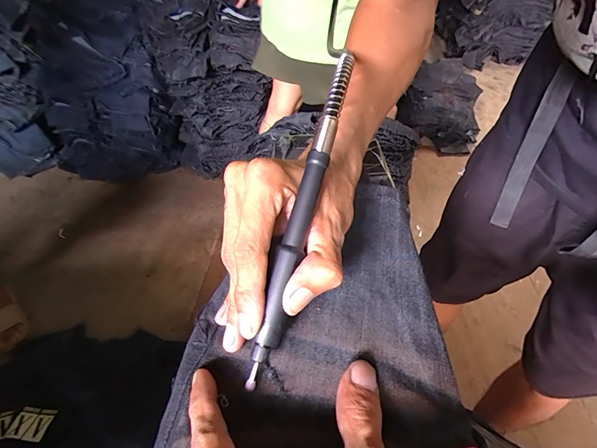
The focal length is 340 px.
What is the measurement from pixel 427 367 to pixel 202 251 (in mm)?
1310

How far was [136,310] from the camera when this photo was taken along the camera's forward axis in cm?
122.4

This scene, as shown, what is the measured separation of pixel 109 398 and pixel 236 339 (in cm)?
95.3

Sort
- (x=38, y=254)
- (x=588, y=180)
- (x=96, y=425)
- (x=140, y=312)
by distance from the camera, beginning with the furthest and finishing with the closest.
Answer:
(x=38, y=254) > (x=140, y=312) > (x=96, y=425) > (x=588, y=180)

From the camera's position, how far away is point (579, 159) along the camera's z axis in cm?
39.3

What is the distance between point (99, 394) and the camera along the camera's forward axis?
942 millimetres

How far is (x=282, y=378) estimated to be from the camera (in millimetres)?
207

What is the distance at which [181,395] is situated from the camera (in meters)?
0.201

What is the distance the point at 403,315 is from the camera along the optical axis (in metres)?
0.230

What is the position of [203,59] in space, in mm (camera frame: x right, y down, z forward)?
(-356, -614, 1285)

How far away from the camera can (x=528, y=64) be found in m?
0.444

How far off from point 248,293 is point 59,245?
159.8 cm

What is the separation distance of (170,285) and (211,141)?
63.6 cm

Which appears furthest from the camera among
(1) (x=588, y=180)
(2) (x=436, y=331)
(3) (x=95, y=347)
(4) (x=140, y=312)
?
(4) (x=140, y=312)

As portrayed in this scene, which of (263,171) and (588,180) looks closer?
(263,171)

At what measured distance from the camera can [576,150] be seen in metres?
0.394

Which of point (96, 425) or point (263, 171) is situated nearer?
point (263, 171)

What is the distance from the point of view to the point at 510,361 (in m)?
1.142

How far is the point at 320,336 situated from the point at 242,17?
1.326 m

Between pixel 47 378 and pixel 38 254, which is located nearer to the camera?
pixel 47 378

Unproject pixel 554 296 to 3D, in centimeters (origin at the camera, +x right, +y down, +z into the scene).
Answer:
(40.6, 11.4, 54.4)

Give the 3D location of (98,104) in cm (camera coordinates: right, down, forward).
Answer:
(-87.6, -52.3, 150.1)

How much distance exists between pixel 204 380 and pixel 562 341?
22.39 inches
